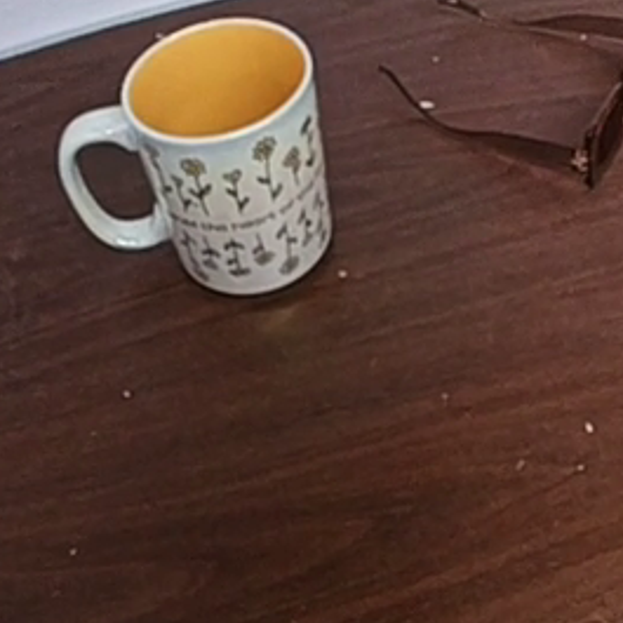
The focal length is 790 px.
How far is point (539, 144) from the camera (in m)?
0.46
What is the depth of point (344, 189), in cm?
45.7
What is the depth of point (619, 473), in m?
0.36
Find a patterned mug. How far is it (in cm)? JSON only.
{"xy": [233, 135], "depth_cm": 31.9}
